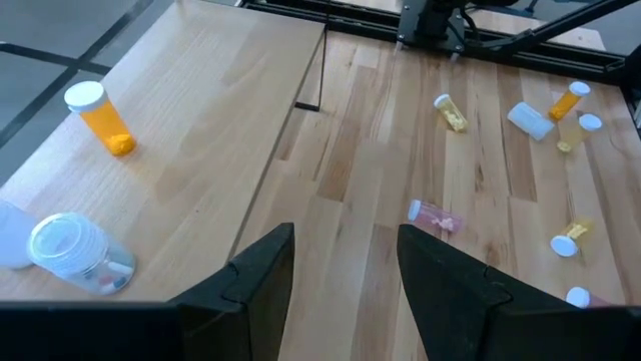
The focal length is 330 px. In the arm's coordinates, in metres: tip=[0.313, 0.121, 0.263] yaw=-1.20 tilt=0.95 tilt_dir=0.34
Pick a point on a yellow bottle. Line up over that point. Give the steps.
Yellow bottle: pixel (87, 100)
Spot straight below the gripper: (322, 353)
Error right in the image ~ -0.177 m
Error up in the image ~ 0.134 m
Image right, in the arm's axes = (cos(yaw), sin(yaw)) = (cos(-1.20), sin(-1.20)) = (0.362, -0.932)
Image up, in the arm's axes = (-sin(yaw), cos(yaw)) = (0.932, 0.362)
Move = error right * image right + error up * image up = -0.177 * (0.362, -0.932) + 0.134 * (0.932, 0.362) = (0.061, 0.213) m
Goal = tip + move = (0.313, 0.121) + (0.061, 0.213) = (0.374, 0.334) m
Length of the move = sqrt(0.061**2 + 0.213**2) = 0.222 m
Lined up to begin with (within 0.02 m)? 0.222 >= 0.02, so no
